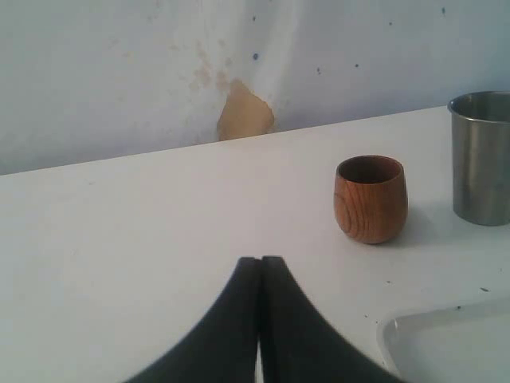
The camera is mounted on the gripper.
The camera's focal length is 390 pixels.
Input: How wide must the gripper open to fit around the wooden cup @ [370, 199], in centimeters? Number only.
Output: 7.2
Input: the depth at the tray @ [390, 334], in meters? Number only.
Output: 0.312
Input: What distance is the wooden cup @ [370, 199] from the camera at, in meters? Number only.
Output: 0.377
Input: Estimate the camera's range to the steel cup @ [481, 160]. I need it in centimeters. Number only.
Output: 37.5
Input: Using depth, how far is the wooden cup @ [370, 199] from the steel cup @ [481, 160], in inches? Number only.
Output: 4.3
